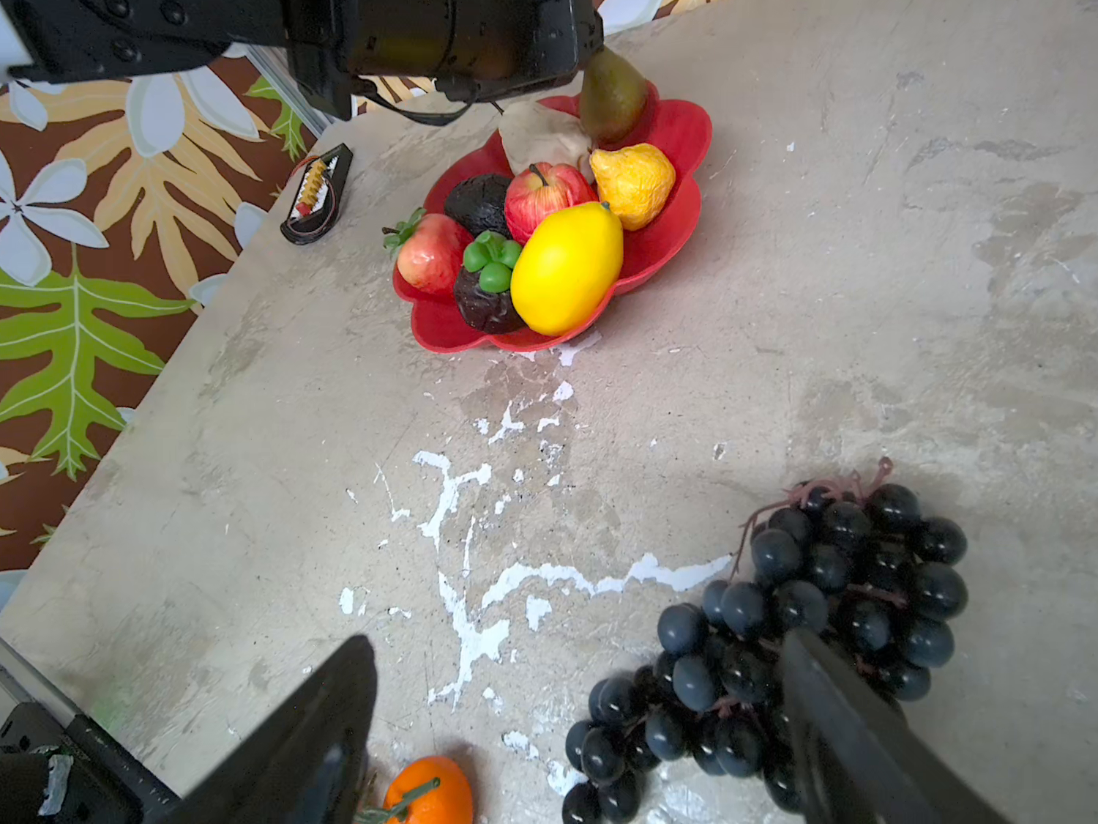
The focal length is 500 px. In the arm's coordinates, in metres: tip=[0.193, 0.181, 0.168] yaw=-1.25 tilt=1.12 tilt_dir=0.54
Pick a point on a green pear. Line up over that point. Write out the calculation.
Green pear: pixel (612, 94)
Where the gripper would land: (697, 702)
Offset right in the image: about 0.000 m
Offset up in the image: about 0.342 m
Image right, in the arm's axes = (cos(yaw), sin(yaw)) = (cos(-1.25), sin(-1.25)) = (0.315, -0.949)
Image up, in the arm's axes = (-sin(yaw), cos(yaw)) = (0.949, 0.315)
Move = offset right * image right + offset up * image up = 0.000 * (0.315, -0.949) + 0.342 * (0.949, 0.315) = (0.325, 0.108) m
New position = tip + move = (0.193, 0.181) + (0.325, 0.108) = (0.518, 0.289) m
Length of the move = sqrt(0.325^2 + 0.108^2) = 0.342 m
Already lined up (within 0.02 m)? 0.342 >= 0.02, so no
